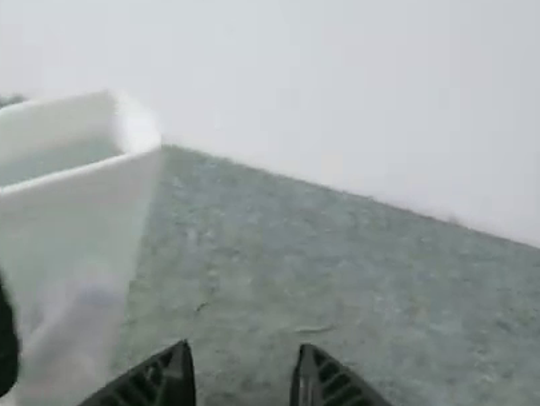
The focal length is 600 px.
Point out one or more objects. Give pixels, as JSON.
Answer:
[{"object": "pouch", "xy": [38, 206]}]

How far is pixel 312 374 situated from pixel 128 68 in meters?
0.465

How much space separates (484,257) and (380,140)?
0.399ft

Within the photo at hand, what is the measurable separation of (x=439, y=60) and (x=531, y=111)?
0.244 feet

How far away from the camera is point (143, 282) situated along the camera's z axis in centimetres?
42.6

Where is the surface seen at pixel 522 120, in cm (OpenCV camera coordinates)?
(18.2, -5.9, 44.7)

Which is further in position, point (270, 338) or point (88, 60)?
point (88, 60)

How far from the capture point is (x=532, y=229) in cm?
48.8

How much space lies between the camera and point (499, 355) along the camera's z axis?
0.393 meters

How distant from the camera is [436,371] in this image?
0.380 meters

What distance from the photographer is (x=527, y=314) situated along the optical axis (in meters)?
0.423

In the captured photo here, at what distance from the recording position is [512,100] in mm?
442

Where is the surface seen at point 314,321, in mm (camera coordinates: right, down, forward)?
(30, 81, 408)

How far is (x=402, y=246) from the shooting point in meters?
0.469

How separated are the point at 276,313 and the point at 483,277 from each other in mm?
158

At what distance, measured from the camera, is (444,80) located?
451 mm
